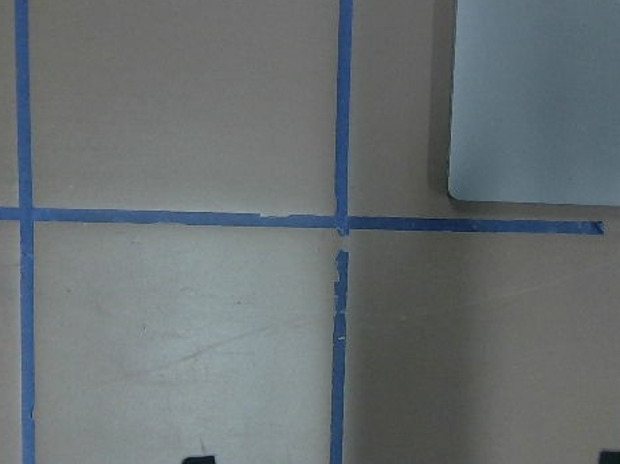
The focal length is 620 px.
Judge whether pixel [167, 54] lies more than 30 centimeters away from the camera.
Yes.
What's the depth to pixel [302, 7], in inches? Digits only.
18.6
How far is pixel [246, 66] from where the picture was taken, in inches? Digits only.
18.8
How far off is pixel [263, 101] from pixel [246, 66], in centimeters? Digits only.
2.9
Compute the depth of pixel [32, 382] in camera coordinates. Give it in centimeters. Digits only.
50.4
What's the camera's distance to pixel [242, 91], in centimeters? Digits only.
48.0
